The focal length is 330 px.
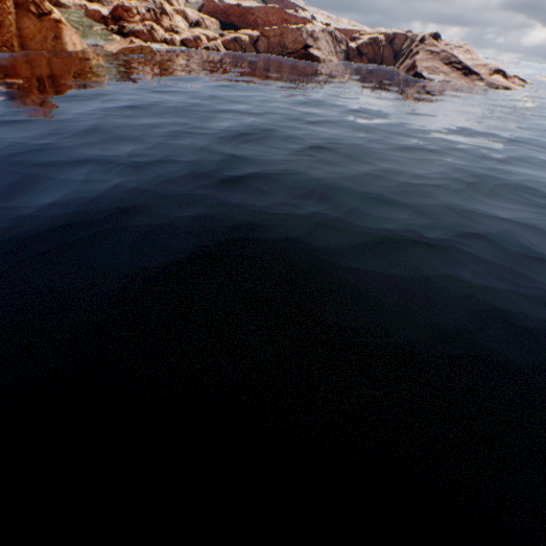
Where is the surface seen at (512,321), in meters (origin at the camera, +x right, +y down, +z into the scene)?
(9.86, 1.98, 13.51)

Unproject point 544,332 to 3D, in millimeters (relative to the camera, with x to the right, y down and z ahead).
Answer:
(10914, 2392, 13135)

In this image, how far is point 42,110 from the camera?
3088 cm

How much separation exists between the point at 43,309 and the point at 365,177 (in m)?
21.9

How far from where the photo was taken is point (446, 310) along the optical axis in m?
13.7

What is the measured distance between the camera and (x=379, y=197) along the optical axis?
73.8 feet

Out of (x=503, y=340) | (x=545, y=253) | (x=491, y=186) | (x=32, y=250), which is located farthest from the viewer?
(x=491, y=186)

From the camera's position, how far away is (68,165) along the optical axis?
2178 centimetres

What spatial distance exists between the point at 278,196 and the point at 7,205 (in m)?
14.2

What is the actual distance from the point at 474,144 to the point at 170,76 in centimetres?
4386

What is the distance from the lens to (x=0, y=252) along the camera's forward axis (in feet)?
46.2

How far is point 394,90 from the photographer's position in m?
66.4

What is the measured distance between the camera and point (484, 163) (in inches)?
1242

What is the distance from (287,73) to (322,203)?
6098 cm

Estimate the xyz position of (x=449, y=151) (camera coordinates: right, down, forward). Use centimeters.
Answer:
(1792, -1228, 3359)

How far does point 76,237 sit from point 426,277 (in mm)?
16239

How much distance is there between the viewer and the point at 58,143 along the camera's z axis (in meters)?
24.7

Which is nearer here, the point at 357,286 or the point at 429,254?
the point at 357,286

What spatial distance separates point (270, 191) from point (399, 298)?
11.2 m

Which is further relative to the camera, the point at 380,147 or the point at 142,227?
the point at 380,147

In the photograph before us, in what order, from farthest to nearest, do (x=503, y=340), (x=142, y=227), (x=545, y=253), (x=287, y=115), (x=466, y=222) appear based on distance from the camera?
(x=287, y=115) > (x=466, y=222) > (x=545, y=253) > (x=142, y=227) > (x=503, y=340)

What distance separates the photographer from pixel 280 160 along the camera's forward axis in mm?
26531

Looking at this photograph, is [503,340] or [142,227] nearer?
[503,340]
